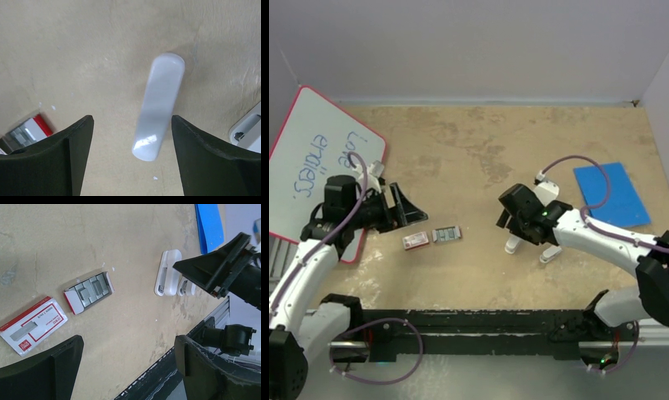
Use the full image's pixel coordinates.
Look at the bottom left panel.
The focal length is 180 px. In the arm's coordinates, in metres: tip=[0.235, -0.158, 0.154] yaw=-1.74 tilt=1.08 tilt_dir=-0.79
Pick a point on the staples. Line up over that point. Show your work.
Staples: at (93, 290)
Where the gripper would land: (58, 325)
Error right in the image ≈ 0.056 m
Error up in the image ≈ 0.048 m
Image right, in the arm's axes = (cos(yaw), sin(yaw)) = (cos(-1.74), sin(-1.74)) = (-0.168, -0.986)
Image up, in the arm's axes = (-sin(yaw), cos(yaw)) = (0.986, -0.168)
Move = error right × image right + error up × image up = 0.056 × (-0.168, -0.986) + 0.048 × (0.986, -0.168) = (0.038, -0.063) m
Goal = tip + move = (0.235, -0.158) + (0.038, -0.063) = (0.273, -0.221) m
Distance to move = √(0.038² + (-0.063)²) = 0.074 m
Lined up already (within 0.02 m)? 0.074 ≥ 0.02, so no
